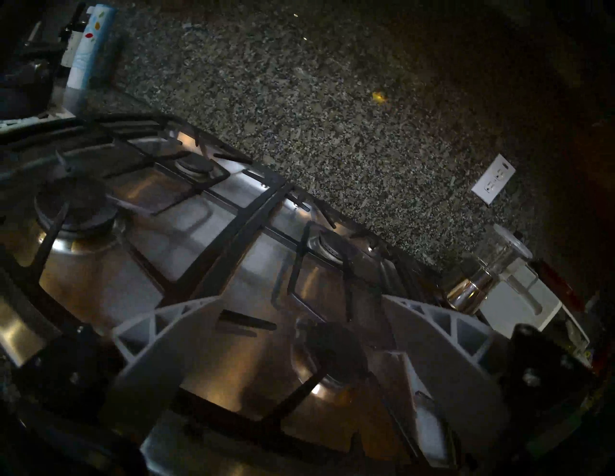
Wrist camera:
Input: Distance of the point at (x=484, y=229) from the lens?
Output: ~57.0 cm
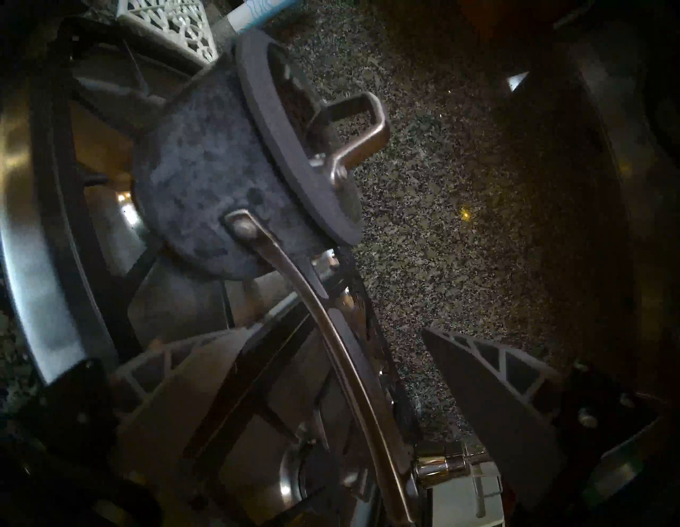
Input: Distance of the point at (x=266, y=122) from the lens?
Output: ~10.3 cm
